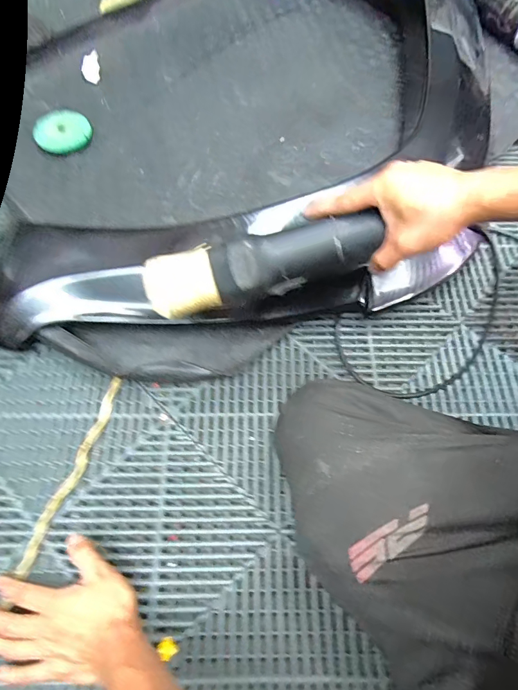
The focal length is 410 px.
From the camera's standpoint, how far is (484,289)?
0.63 m

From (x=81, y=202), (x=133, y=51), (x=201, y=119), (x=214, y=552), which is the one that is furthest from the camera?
(x=133, y=51)

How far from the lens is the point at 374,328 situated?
0.60 m

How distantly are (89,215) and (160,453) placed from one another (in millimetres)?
406

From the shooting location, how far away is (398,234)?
0.38 meters

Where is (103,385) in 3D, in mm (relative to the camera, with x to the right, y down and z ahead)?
(-214, 55, 558)

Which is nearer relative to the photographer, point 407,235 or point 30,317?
point 407,235

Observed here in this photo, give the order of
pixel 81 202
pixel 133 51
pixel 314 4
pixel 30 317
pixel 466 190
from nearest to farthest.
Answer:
pixel 466 190
pixel 30 317
pixel 81 202
pixel 133 51
pixel 314 4

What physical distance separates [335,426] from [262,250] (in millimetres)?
190

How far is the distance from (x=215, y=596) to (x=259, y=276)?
0.36 metres

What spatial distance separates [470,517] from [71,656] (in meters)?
0.41

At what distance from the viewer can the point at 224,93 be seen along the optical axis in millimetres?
794

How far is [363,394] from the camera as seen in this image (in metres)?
0.44

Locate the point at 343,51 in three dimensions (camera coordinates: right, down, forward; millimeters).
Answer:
(179, -622, 860)

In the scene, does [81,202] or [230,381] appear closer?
[230,381]

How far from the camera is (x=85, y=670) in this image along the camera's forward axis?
0.40 meters

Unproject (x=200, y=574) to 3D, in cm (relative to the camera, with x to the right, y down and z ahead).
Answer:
(-6.7, 26.4, 46.7)

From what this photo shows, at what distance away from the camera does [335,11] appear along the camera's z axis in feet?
3.02

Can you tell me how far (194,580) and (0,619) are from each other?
0.655ft

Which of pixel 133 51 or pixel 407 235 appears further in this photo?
pixel 133 51

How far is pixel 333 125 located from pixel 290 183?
0.18 meters

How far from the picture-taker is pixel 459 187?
1.186 feet

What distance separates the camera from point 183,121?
76.1 centimetres
